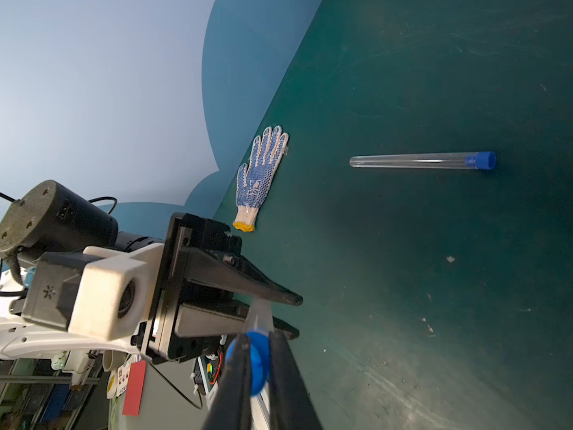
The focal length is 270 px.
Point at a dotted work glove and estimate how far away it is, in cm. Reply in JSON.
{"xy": [255, 177], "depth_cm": 56.8}
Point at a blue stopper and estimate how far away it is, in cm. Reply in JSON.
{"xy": [260, 341], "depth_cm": 8.6}
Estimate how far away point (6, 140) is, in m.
0.486
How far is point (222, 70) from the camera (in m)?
0.579
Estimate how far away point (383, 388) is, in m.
0.261
